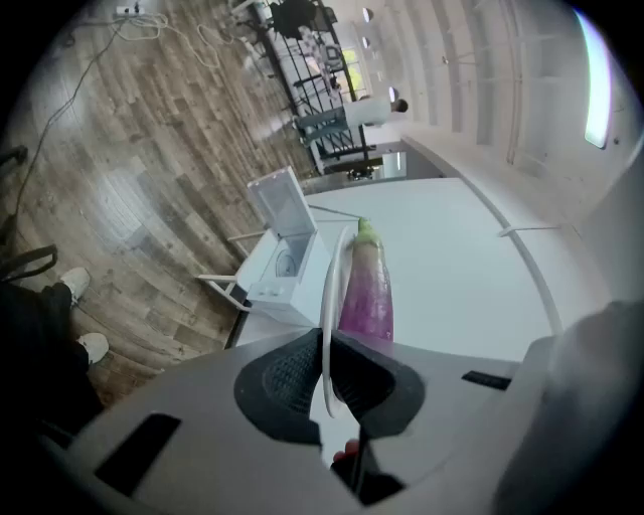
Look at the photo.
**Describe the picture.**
A gripper holds a white plate beside a purple vegetable on a white table, with a small white open-topped toy appliance nearby and a wood-look floor and people in the background.

**Does the spot at (423, 202) lie beyond 61 cm of the camera? Reply YES or NO.**
YES

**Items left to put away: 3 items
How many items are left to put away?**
There are 3 items left to put away.

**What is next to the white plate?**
A purple eggplant-like vegetable

**Depth reading at the spot at (233, 278)?**
Roughly 61.4 cm.

**Say whether the eggplant near (364, 293) is located less than 20 cm from the camera that shot this. Reply YES or NO.**
YES

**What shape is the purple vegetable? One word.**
Elongated

**If you measured straight from the spot at (423, 202) to the eggplant near (364, 293) with a ruler, what would you get?**
About 154.3 cm apart.

